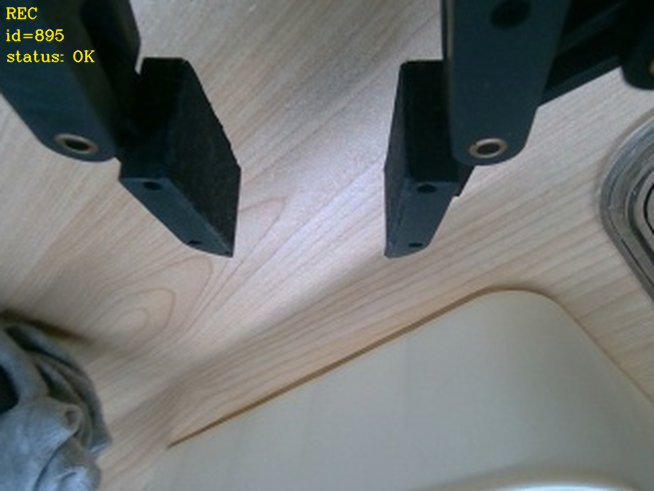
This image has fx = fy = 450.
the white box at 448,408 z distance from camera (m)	0.147
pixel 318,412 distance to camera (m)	0.200
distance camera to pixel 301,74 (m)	0.126
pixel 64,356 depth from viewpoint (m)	0.218
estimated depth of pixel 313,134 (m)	0.138
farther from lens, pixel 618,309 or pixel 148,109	pixel 618,309
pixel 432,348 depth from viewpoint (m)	0.171
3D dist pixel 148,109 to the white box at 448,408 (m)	0.127
